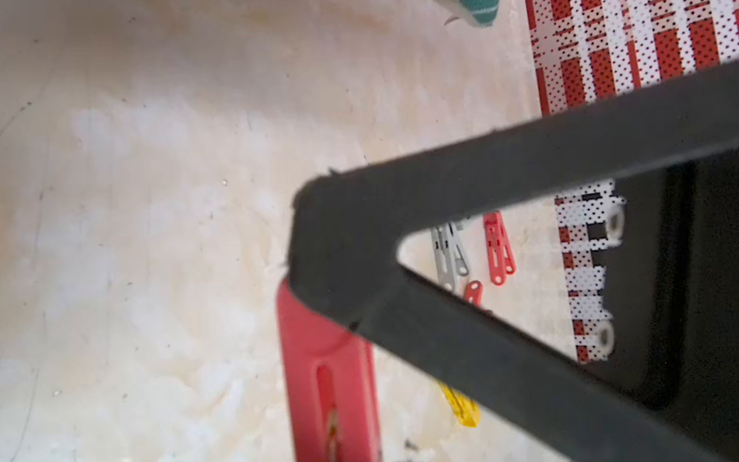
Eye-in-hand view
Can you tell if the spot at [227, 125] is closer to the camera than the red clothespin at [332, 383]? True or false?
false
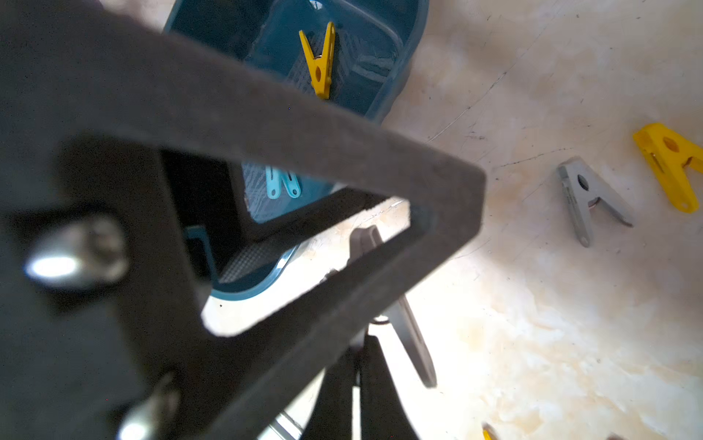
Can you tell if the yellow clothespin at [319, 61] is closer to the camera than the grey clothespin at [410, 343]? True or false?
false
